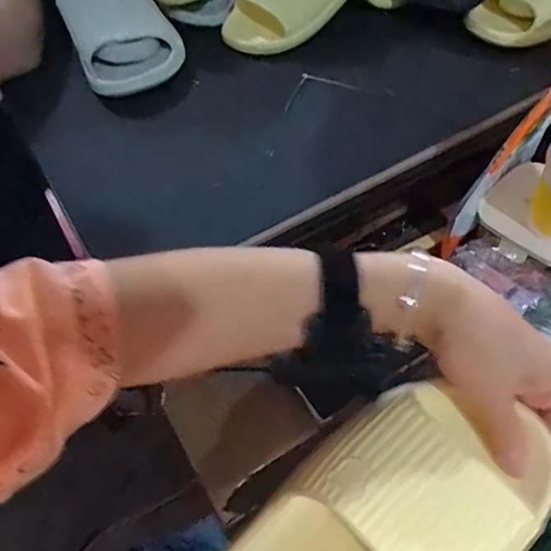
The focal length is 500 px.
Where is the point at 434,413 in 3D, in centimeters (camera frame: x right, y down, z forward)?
(8.8, 7.6, 27.7)

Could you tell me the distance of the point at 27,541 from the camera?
485 mm

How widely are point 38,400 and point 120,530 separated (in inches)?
14.77

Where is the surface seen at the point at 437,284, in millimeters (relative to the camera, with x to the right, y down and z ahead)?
(82, 4, 249)

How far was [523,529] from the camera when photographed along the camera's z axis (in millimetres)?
245

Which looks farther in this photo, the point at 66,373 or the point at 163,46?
the point at 163,46

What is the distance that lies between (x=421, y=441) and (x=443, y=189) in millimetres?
344

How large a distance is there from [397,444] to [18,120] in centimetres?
58.6

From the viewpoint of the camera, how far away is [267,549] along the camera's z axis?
0.28 metres

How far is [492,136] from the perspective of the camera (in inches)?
20.18

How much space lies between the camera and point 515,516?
9.50 inches

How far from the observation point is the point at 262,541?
11.09 inches

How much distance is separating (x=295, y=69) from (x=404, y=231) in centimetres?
22.8

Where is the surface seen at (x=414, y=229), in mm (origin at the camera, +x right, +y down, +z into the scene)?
(164, -54, 582)

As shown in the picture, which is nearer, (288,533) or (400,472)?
(400,472)

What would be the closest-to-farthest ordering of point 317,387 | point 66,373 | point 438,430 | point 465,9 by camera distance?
point 66,373 < point 438,430 < point 317,387 < point 465,9

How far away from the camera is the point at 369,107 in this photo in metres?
0.55

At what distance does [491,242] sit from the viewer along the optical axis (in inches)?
18.40

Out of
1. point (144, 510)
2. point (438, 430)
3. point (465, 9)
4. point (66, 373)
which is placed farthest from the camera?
point (465, 9)

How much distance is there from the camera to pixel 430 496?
24.4 centimetres

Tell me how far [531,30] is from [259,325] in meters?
0.52

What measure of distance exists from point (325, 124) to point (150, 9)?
24.5cm

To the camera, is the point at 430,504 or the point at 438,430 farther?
the point at 438,430
